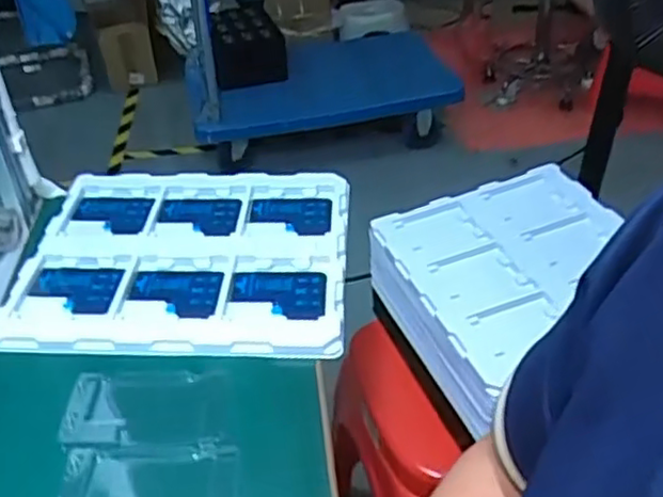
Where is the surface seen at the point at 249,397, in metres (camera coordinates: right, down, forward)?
(-0.067, 0.121, 0.577)

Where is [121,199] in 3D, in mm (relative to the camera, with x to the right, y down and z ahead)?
(-237, -55, 795)

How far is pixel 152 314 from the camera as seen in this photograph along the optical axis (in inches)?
25.37

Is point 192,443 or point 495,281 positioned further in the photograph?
point 495,281

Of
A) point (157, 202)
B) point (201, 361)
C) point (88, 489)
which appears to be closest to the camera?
point (88, 489)

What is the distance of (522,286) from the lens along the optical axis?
83.0cm

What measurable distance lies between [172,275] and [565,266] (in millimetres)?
457

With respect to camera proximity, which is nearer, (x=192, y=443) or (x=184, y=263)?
(x=192, y=443)

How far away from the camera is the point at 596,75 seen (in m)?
2.206

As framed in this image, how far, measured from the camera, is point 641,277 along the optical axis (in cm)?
27.3

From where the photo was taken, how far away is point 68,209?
78.5 centimetres

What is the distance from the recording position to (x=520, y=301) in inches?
31.75

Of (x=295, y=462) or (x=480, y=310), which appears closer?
(x=295, y=462)

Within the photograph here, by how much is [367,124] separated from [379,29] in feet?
1.949

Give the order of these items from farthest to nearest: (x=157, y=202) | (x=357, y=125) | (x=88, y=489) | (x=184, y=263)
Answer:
(x=357, y=125), (x=157, y=202), (x=184, y=263), (x=88, y=489)

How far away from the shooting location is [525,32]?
2.660m

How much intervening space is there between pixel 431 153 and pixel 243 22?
0.676m

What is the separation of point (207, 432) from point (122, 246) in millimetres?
261

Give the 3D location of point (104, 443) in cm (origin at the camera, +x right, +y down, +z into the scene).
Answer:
(-17.1, 14.7, 53.1)

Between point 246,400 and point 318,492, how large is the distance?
107mm

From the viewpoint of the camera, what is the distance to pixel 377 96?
2.148m

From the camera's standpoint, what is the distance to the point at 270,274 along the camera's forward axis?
688mm

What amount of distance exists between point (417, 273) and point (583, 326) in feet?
1.859
